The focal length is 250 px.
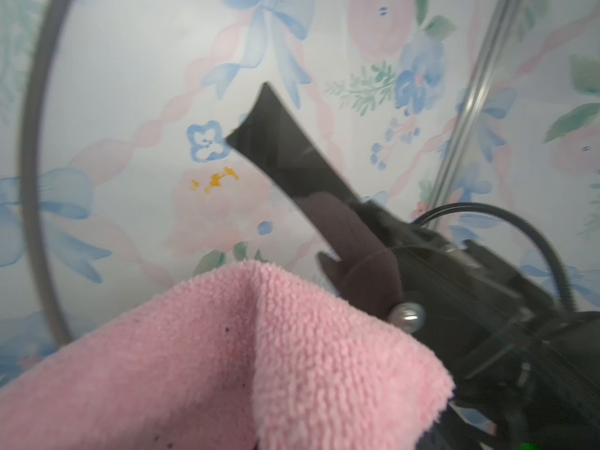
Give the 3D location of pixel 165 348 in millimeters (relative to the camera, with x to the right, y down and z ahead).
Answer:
(-36, 31, 68)

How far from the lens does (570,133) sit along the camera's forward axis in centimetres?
48.5

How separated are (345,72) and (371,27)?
8.9cm

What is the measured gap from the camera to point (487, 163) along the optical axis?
24.04 inches

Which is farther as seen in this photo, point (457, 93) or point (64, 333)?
point (457, 93)

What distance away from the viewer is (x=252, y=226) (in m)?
0.475

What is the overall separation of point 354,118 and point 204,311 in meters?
0.506

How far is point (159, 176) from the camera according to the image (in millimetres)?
374

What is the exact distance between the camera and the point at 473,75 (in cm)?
61.7

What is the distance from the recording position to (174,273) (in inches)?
16.97

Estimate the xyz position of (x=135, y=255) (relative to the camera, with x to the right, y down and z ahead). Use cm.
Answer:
(-25.1, 4.4, 39.3)

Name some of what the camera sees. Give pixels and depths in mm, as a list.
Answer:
- pink fuzzy cloth (225, 350): 72 mm

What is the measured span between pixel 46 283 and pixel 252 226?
29.3 centimetres

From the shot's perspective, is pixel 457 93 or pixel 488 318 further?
pixel 457 93

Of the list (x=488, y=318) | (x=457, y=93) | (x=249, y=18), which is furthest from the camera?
(x=457, y=93)

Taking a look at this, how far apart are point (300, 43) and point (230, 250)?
349mm

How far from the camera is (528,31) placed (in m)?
0.543

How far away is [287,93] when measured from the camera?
42.7 centimetres
